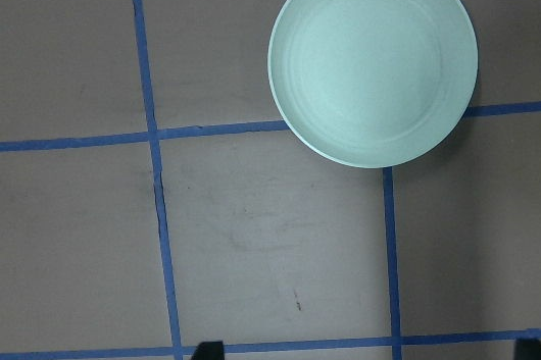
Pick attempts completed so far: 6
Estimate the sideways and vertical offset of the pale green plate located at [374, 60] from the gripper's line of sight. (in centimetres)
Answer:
2.9 to the right and 14.3 up
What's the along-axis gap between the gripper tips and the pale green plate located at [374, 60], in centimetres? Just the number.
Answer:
32.9
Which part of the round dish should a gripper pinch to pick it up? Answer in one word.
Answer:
Rim
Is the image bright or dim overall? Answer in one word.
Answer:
Dim
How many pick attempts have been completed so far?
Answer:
So far, 6 pick attempts have been completed.
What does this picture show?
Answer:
A round pale green plate sits on a grey surface marked with a grid of blue lines, with dark gripper tips just visible at the bottom edge.
